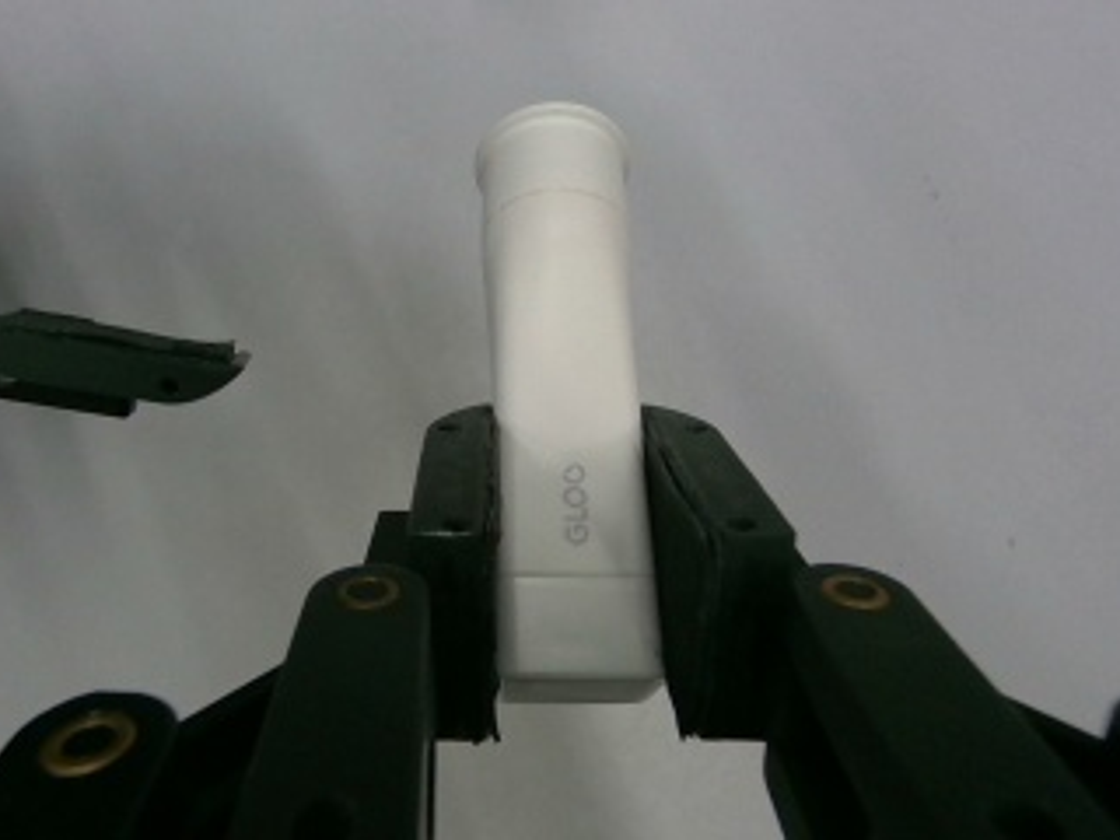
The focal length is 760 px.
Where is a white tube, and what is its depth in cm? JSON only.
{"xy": [575, 586], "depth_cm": 7.8}
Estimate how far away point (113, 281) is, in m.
0.227
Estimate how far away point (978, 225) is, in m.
0.225
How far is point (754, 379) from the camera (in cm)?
21.4
